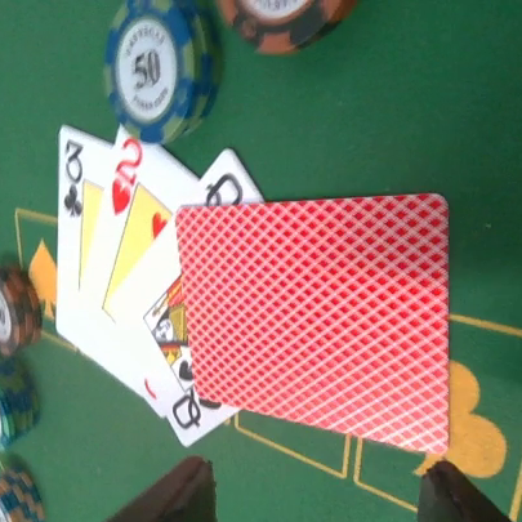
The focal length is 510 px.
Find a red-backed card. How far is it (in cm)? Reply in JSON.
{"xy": [317, 297], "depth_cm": 13.6}
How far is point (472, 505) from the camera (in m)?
0.072
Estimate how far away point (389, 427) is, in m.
0.131
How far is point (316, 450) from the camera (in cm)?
14.8
